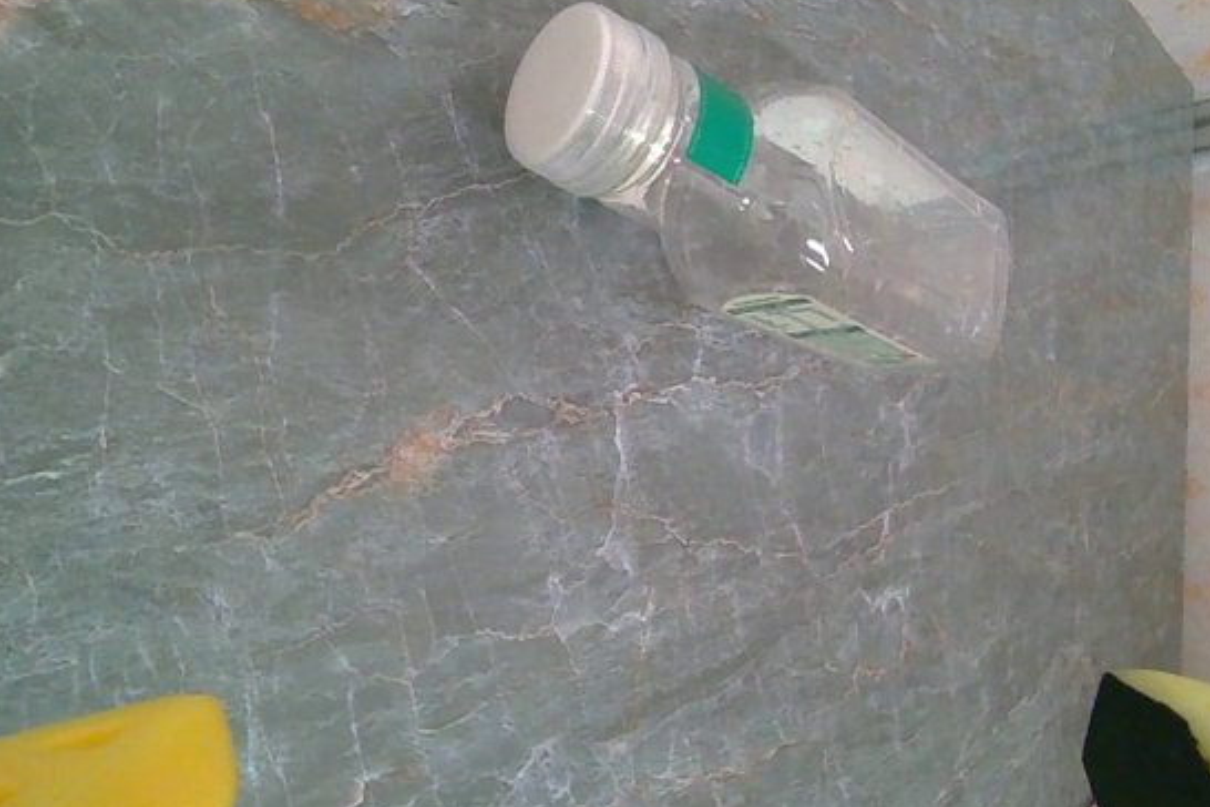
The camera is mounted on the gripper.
If this photo were rotated a full 360 degrees, would the white cap at <590, 100> end up to the right or left of the lone bottle at <834, 238>? left
If the arm swaps the places of the white cap at <590, 100> and the lone bottle at <834, 238>, which way does the white cap at <590, 100> travel in the image, right or left? right
Rejecting the object shown higher in the frame, which of the lone bottle at <834, 238> or the white cap at <590, 100> would be chosen? the lone bottle
